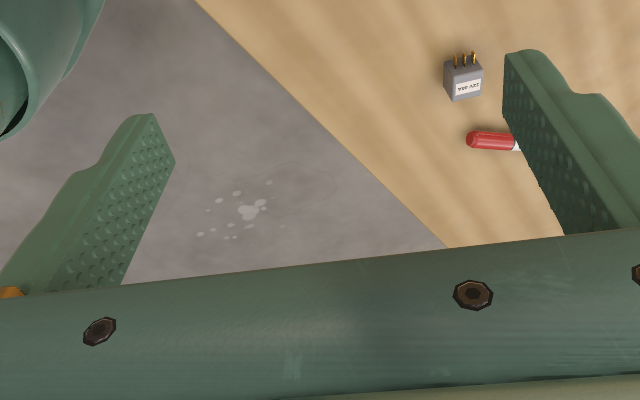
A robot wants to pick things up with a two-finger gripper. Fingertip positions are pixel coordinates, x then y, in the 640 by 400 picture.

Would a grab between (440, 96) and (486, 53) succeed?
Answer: Yes

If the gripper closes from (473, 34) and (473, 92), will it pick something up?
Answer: Yes

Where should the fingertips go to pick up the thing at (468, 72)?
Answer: [[432, 75], [487, 61]]

